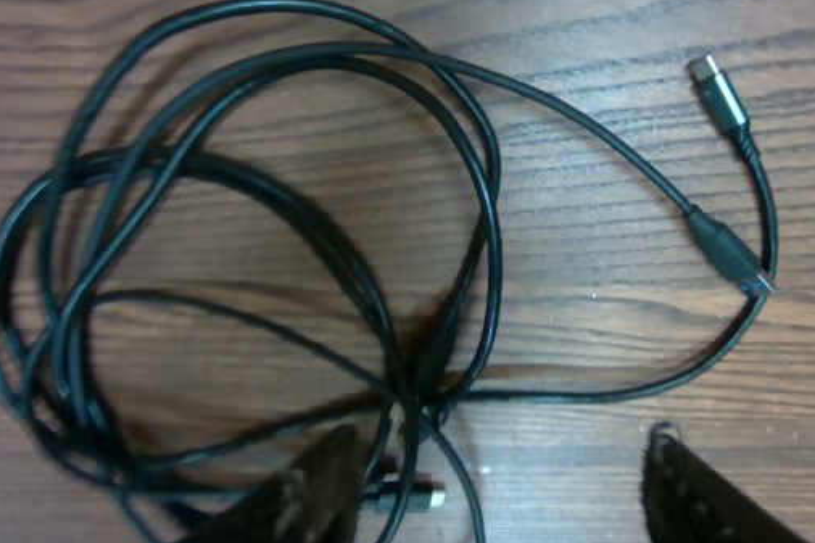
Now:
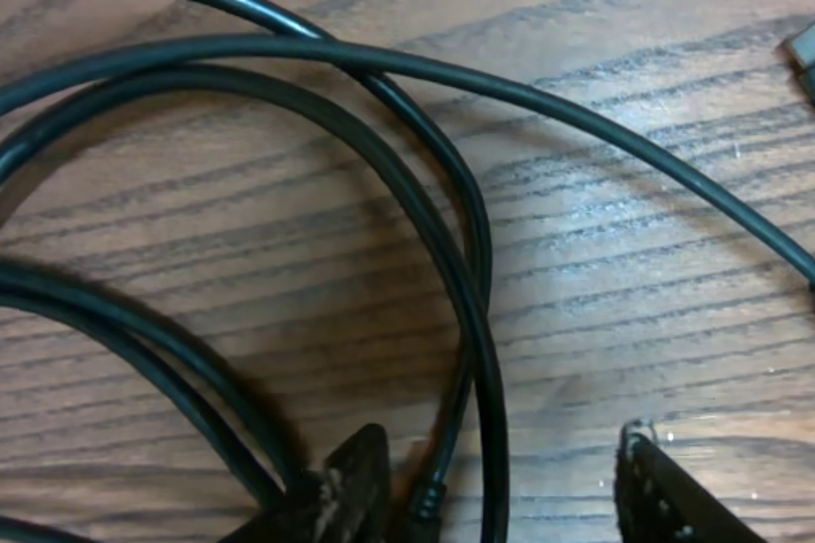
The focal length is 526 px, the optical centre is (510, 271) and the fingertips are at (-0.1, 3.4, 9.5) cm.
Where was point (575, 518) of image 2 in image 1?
[533, 336]
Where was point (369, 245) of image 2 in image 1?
[427, 165]
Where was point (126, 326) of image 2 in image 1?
[284, 202]
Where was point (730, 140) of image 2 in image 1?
[650, 121]
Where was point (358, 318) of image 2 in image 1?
[417, 208]
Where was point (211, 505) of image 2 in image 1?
[323, 310]
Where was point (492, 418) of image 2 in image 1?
[494, 272]
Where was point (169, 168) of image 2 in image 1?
[310, 107]
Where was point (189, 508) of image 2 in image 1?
[310, 311]
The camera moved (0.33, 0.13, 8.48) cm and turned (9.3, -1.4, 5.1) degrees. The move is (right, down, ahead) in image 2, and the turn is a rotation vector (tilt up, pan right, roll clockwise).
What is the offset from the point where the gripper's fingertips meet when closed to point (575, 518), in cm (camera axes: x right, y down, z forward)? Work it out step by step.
In image 1: (533, 336)
Lens distortion: small
Corrected for the turn = (533, 336) rotated by (-9.3, 1.4, -5.1) degrees = (557, 422)
Disparity in y = 422 - 518 = -96 px
Pixels from centre = 422 - 271 = 151 px
Depth = (focal length * move down - pixels from centre * move ahead) / disparity = (526 * 0.13 - 151 * 8.48) / (-96) = (68.38 - 1280.48) / (-96) = -1212.1 / (-96) = 12.6 cm
Right of the camera = (x - centre x) * depth / focal length = (575 - 510) * 12.6 / 526 = 1.6 cm
Down from the camera = (y - centre y) * depth / focal length = (518 - 271) * 12.6 / 526 = 5.9 cm
Offset = (right, down, depth) - fingertips = (1.6, 5.9, 12.6) - (-0.1, 3.4, 9.5) = (1.7, 2.5, 3.1) cm
Between the fingers? no
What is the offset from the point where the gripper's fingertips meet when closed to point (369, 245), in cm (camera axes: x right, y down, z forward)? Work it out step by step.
In image 1: (427, 165)
Lens distortion: small
Corrected for the turn = (427, 165) rotated by (-9.3, 1.4, -5.1) degrees = (436, 259)
Disparity in x = 436 - 369 = 67 px
Pixels from centre = 436 - 510 = -74 px
Depth = (focal length * move right - pixels from centre * move ahead) / disparity = (526 * 0.33 - (-74) * 8.48) / 67 = (173.58 - (-627.52)) / 67 = 801.1 / 67 = 12.0 cm
Right of the camera = (x - centre x) * depth / focal length = (369 - 510) * 12.0 / 526 = -3.2 cm
Down from the camera = (y - centre y) * depth / focal length = (245 - 271) * 12.0 / 526 = -0.6 cm
Offset = (right, down, depth) - fingertips = (-3.2, -0.6, 12.0) - (-0.1, 3.4, 9.5) = (-3.1, -4.0, 2.5) cm
Between the fingers? no
